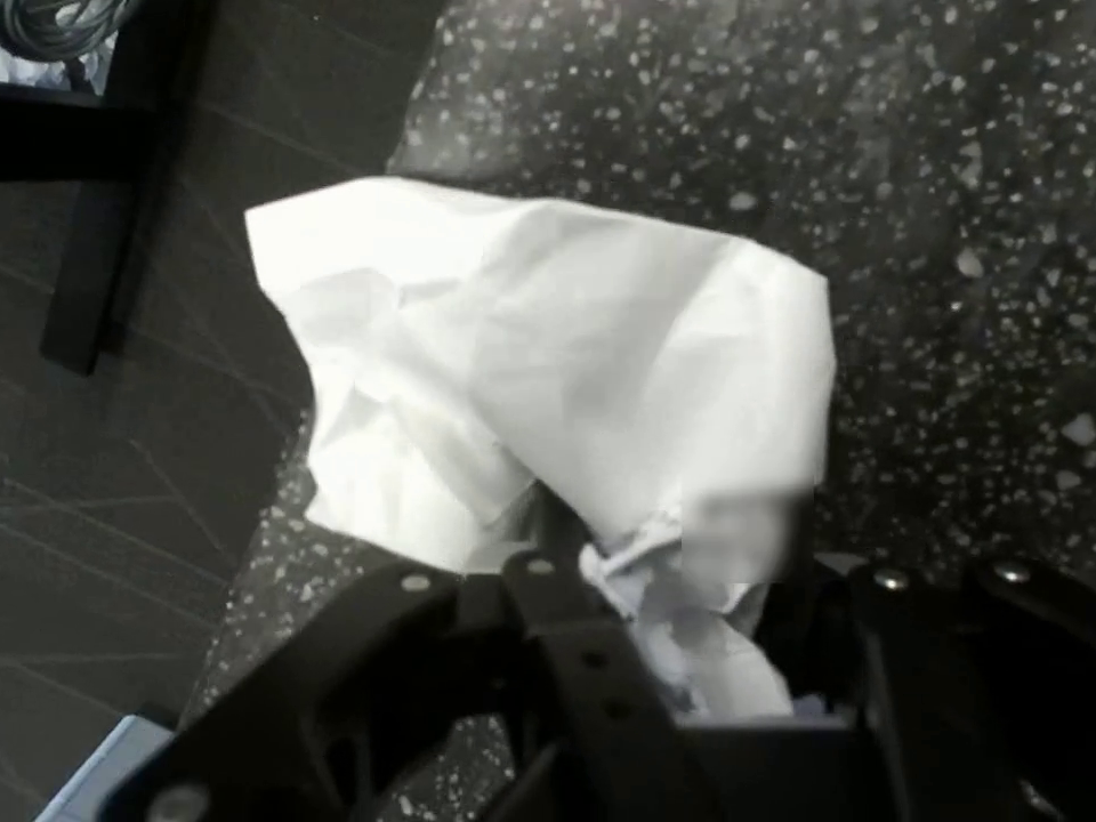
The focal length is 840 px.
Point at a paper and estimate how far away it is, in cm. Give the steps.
Position in the image: (573, 346)
Opposite edges: (315, 393), (826, 301)
Size in the image = sqrt((826 - 315)^2 + (393 - 301)^2) = 519 px
Real size ≈ 8.9 cm
Depth = focal length * real size / size in the image = 840 * 8.9 / 519 = 14.4 cm
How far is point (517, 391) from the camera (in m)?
0.138
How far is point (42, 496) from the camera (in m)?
1.245
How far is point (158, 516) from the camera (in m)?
1.225
